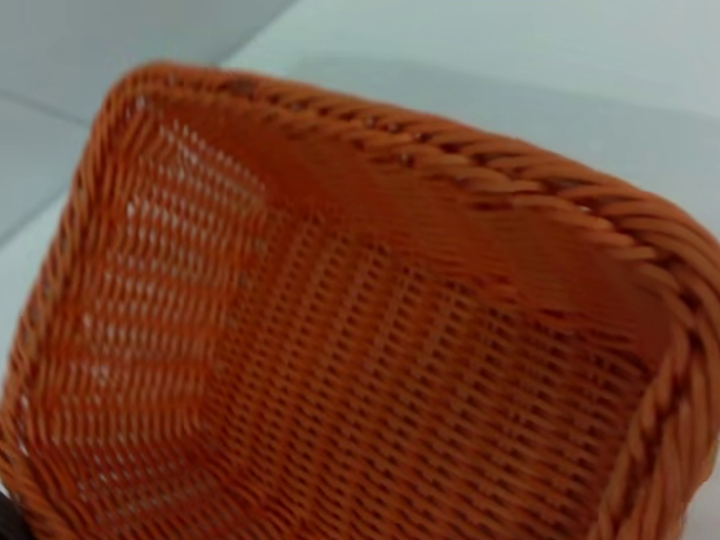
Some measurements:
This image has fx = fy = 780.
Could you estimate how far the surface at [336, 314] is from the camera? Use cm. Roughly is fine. 35 centimetres
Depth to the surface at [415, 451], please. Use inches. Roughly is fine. 12 inches
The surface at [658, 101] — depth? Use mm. 279 millimetres
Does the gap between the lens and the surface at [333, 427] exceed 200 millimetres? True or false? True
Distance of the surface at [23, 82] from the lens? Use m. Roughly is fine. 0.43 metres
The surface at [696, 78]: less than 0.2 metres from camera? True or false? False
